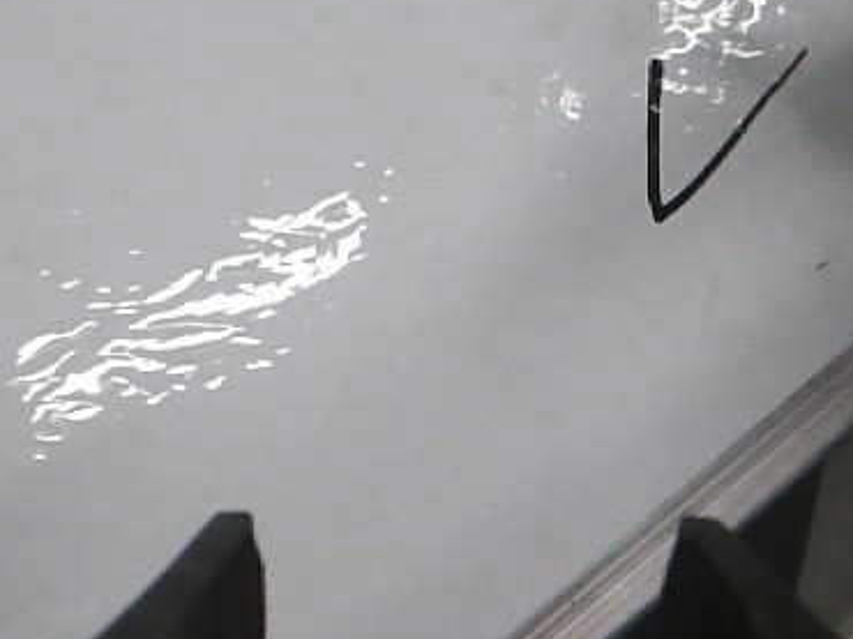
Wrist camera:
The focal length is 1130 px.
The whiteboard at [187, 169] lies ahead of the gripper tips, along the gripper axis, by 16.1 centimeters.
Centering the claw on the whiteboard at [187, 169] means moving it 6.2 centimeters left and 0.1 centimeters up.
